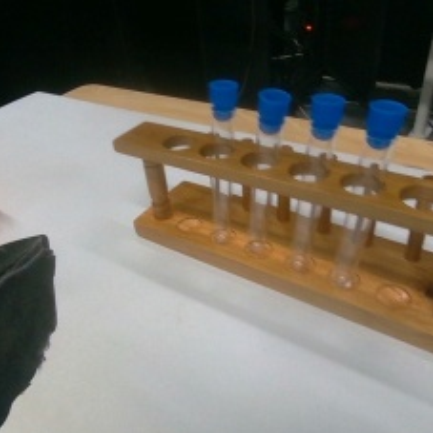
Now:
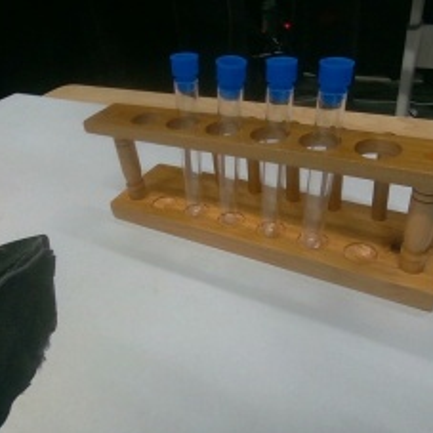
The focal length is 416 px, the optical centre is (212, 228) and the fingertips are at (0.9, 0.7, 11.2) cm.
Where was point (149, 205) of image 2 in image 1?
[174, 226]
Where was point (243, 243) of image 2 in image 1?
[271, 276]
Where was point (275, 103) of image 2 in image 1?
[318, 140]
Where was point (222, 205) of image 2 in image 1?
[250, 232]
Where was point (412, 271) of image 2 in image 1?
out of view
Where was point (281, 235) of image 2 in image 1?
[310, 270]
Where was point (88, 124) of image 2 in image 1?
[118, 144]
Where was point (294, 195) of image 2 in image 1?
[324, 225]
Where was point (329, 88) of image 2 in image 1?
[377, 132]
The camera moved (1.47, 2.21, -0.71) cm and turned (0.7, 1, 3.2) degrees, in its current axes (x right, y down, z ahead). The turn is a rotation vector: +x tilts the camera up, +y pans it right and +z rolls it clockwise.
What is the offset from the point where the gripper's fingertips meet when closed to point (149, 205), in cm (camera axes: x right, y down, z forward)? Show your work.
Same point in image 1: (174, 226)
Lens distortion: small
Corrected for the turn = (174, 226) rotated by (-0.7, -1, -3.2) degrees = (167, 233)
Parallax in y = 233 − 205 = 28 px
Pixels from centre = 233 − 228 = 5 px
Depth = (focal length × move down − pixels from centre × move ahead) / parallax = (416 × 2.21 − 5 × (-0.71)) / 28 = (919.36 − (-3.55)) / 28 = 922.91 / 28 = 33.0 cm
Right of the camera = (x − centre x) × depth / focal length = (149 − 212) × 33.0 / 416 = -5.0 cm
Down from the camera = (y − centre y) × depth / focal length = (205 − 228) × 33.0 / 416 = -1.8 cm
Offset = (right, down, depth) − fingertips = (-5.0, -1.8, 33.0) − (0.9, 0.7, 11.2) = (-5.9, -2.5, 21.8) cm
Between the fingers? no
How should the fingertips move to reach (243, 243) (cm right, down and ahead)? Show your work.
Same point in image 1: (271, 276)
Lens distortion: small
Corrected for the turn = (271, 276) rotated by (-0.7, -1, -3.2) degrees = (266, 278)
Parallax in y = 278 − 243 = 35 px
Pixels from centre = 278 − 228 = 50 px
Depth = (focal length × move down − pixels from centre × move ahead) / parallax = (416 × 2.21 − 50 × (-0.71)) / 35 = (919.36 − (-35.5)) / 35 = 954.86 / 35 = 27.3 cm
Right of the camera = (x − centre x) × depth / focal length = (243 − 212) × 27.3 / 416 = 2.0 cm
Down from the camera = (y − centre y) × depth / focal length = (243 − 228) × 27.3 / 416 = 1.0 cm
Offset = (right, down, depth) − fingertips = (2.0, 1.0, 27.3) − (0.9, 0.7, 11.2) = (1.1, 0.3, 16.1) cm
Between the fingers? no
